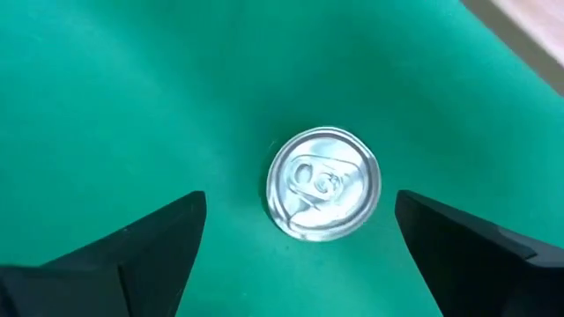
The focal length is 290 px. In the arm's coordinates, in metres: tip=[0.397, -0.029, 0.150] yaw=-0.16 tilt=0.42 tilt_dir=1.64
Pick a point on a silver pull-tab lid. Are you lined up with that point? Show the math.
Silver pull-tab lid: at (323, 184)
Going straight down, the gripper lands at: (308, 197)
Gap right in the picture ≈ 0.007 m
Gap up in the picture ≈ 0.006 m
Picture right, in the arm's axes = (cos(yaw), sin(yaw)) = (cos(-0.16), sin(-0.16)) = (0.987, -0.159)
Picture up, in the arm's axes = (-sin(yaw), cos(yaw)) = (0.159, 0.987)
Move = gap right * picture right + gap up * picture up = 0.007 * (0.987, -0.159) + 0.006 * (0.159, 0.987) = (0.008, 0.005) m
New position = tip + move = (0.397, -0.029) + (0.008, 0.005) = (0.405, -0.024) m
Distance to move = sqrt(0.008^2 + 0.005^2) = 0.009 m
Lined up (within 0.02 m)? 0.009 < 0.02, so yes
